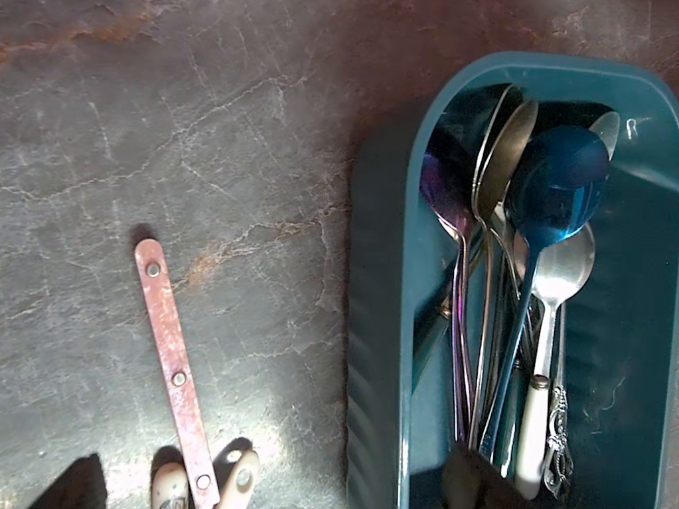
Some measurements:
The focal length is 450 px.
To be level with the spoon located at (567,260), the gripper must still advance 133 mm.
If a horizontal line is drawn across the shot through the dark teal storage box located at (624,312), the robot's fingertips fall below it.
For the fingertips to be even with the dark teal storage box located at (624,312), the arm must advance 131 mm.
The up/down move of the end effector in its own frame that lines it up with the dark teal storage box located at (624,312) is 61 mm down.
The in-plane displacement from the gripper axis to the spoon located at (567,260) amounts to 148 mm right and 31 mm down.
